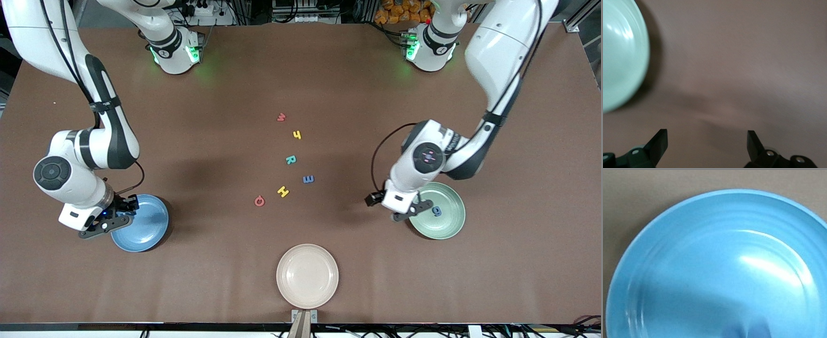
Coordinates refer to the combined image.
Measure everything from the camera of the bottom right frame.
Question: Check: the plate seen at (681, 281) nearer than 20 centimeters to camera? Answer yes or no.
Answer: no

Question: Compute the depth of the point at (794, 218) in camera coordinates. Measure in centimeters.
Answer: 23.7 centimeters

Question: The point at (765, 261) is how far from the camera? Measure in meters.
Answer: 0.252 meters

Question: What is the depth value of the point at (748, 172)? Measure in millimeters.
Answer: 251 millimeters

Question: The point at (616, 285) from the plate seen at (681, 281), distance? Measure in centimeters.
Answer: 4.7 centimeters

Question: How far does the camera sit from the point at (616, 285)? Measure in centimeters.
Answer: 23.6 centimeters

